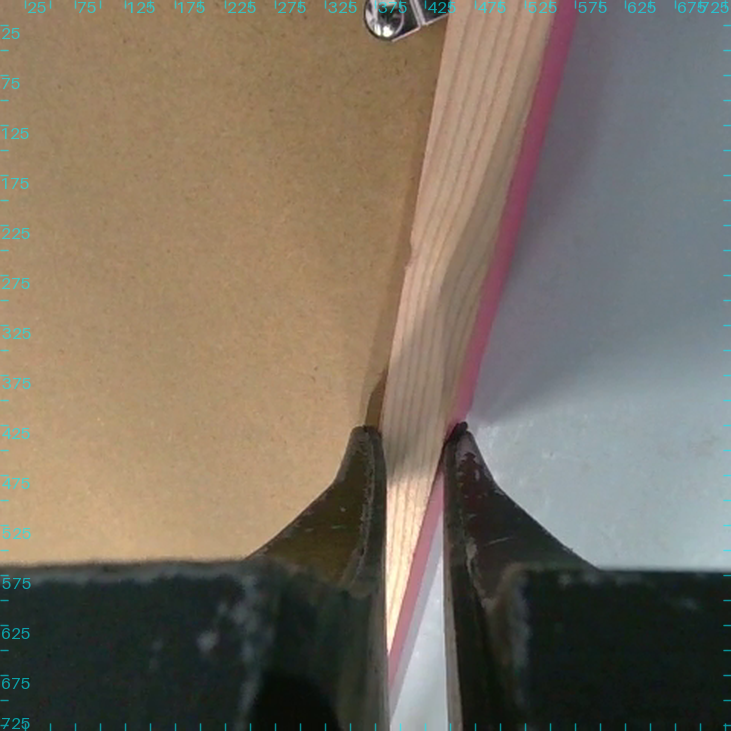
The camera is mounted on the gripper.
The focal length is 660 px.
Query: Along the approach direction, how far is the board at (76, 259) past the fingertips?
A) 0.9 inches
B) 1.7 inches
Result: B
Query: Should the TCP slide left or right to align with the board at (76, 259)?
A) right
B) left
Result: B
